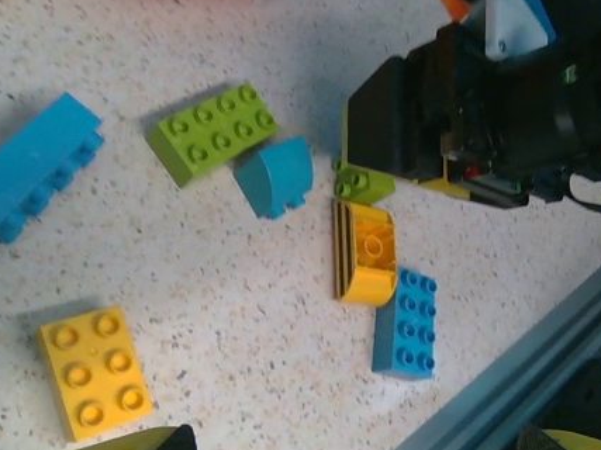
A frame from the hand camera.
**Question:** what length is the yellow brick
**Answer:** 1.9 inches

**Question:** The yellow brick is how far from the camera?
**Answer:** 8.6 inches

